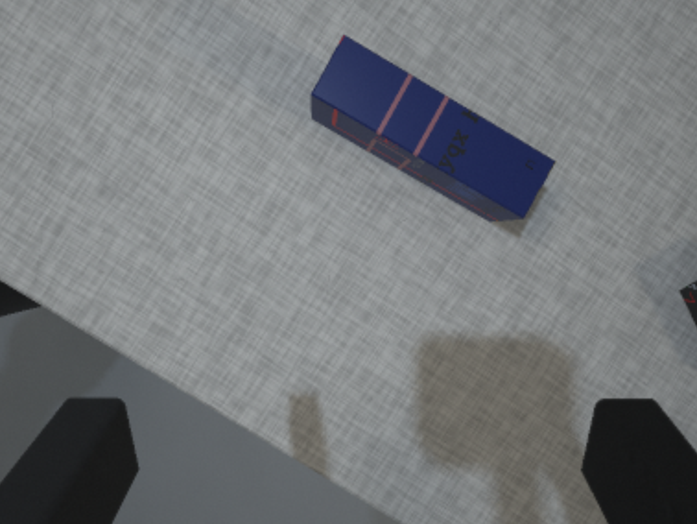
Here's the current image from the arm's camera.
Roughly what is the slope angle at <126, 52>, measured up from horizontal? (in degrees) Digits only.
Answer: 0
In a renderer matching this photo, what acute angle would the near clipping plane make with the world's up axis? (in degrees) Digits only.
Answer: 86
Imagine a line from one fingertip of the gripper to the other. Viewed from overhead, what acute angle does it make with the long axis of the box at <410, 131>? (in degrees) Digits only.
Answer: 29
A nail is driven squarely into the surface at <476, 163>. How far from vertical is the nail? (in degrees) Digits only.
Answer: 0
